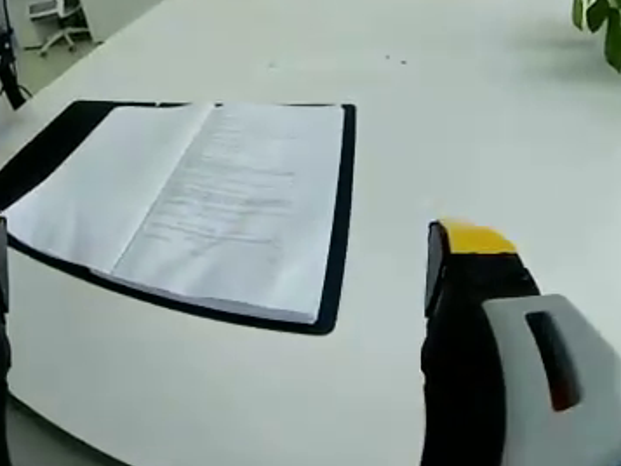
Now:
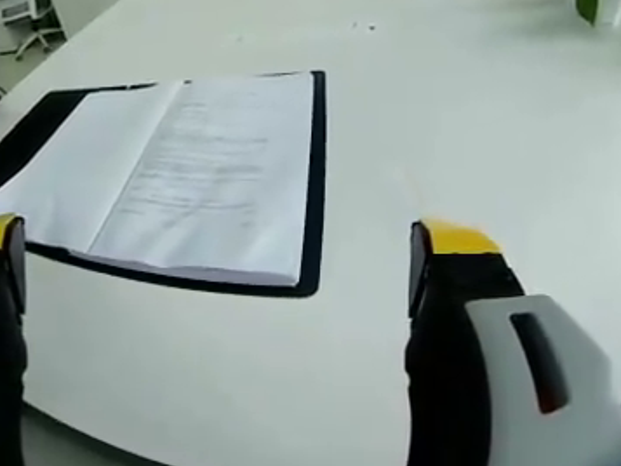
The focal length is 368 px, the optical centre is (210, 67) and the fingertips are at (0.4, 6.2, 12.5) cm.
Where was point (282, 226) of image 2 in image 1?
[306, 263]
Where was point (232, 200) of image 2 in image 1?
[258, 234]
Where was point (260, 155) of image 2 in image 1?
[287, 189]
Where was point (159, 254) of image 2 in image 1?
[183, 282]
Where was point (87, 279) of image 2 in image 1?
[109, 300]
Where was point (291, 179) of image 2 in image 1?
[317, 217]
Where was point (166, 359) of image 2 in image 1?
[183, 384]
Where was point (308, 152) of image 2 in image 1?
[335, 189]
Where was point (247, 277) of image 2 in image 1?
[269, 312]
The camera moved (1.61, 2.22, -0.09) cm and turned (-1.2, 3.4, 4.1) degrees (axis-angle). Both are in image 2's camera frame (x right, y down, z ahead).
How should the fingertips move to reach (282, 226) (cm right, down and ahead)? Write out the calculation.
Same point in image 1: (306, 263)
Lens distortion: too large to triangulate
Depth ≈ 27.3 cm
Right of the camera ≈ 5.8 cm
Down from the camera ≈ 12.8 cm
From the fingertips = (right, down, depth) − fingertips = (5.8, 12.8, 27.3) − (0.4, 6.2, 12.5) = (5.4, 6.6, 14.8) cm
Between the fingers? no
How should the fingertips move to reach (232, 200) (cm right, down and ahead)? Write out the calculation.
Same point in image 1: (258, 234)
Lens distortion: too large to triangulate
Depth ≈ 31.4 cm
Right of the camera ≈ 1.9 cm
Down from the camera ≈ 12.0 cm
From the fingertips = (right, down, depth) − fingertips = (1.9, 12.0, 31.4) − (0.4, 6.2, 12.5) = (1.5, 5.8, 18.9) cm
Between the fingers? no
